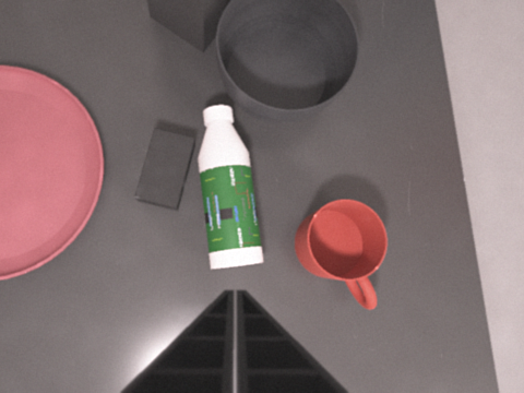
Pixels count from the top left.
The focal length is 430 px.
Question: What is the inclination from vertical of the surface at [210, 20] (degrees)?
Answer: 0 deg

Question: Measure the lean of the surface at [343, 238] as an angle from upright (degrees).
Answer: 90 deg

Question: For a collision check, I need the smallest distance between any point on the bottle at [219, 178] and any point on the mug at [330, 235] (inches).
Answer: 1.5 inches

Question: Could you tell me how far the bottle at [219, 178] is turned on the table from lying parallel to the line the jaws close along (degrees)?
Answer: 82 deg

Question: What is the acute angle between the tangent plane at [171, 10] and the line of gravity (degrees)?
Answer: 0 deg

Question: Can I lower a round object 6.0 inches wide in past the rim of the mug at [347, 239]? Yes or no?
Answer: no

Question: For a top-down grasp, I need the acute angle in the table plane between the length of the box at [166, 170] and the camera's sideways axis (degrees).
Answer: 77 deg

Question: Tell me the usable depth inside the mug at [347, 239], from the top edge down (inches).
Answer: 2.2 inches

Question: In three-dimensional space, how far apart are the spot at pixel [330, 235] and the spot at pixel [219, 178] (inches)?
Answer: 5.3 inches

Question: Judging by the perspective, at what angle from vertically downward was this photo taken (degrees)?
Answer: 13 deg

